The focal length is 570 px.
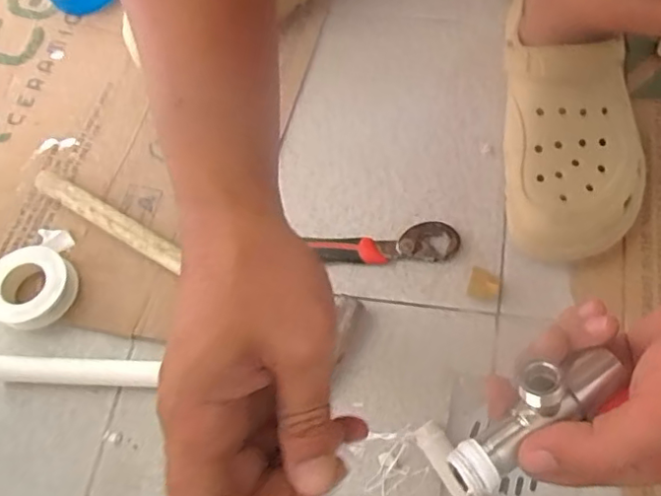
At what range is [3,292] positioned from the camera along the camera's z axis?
512 mm

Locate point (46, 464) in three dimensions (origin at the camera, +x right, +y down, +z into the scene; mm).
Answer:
(-216, 168, 487)

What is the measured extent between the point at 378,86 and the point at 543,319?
28.3cm

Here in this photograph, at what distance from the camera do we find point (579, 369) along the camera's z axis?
0.822ft

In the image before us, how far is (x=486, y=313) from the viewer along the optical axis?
0.465m

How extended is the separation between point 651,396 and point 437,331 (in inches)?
10.34

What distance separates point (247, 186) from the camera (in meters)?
0.254

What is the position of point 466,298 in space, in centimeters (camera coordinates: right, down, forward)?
(11.5, 4.2, 47.1)

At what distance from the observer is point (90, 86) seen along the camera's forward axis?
60.0cm

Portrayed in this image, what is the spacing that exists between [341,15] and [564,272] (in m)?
0.355

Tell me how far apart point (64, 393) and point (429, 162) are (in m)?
0.361

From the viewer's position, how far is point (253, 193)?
25.5 cm

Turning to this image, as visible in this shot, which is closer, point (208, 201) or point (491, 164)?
point (208, 201)

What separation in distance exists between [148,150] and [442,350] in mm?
332

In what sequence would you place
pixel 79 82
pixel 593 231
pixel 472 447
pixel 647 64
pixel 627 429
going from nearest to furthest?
pixel 627 429 → pixel 472 447 → pixel 593 231 → pixel 647 64 → pixel 79 82

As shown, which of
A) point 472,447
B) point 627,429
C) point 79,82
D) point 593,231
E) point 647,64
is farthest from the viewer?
point 79,82

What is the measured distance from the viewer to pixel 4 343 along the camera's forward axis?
529 millimetres

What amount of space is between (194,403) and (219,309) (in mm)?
37

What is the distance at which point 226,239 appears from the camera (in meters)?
0.239

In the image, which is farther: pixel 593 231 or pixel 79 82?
pixel 79 82

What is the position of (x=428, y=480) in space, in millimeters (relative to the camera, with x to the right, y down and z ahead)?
(75, 175, 428)

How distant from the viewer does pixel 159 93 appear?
260mm
